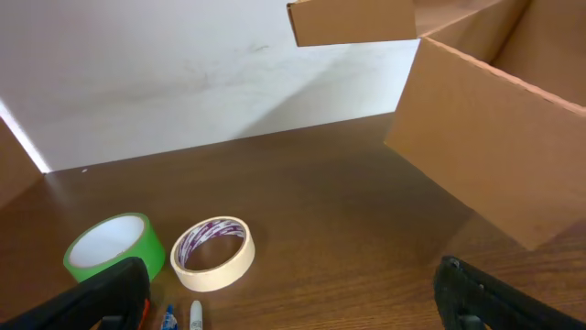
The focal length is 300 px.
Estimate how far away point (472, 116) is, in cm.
19.0
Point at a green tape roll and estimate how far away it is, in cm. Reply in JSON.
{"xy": [121, 238], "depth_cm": 36.1}
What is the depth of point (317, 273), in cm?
30.1
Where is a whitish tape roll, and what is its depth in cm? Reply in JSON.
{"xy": [202, 280], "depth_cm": 29.8}
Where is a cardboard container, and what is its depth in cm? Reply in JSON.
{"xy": [489, 127], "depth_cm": 18.4}
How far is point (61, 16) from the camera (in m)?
0.506
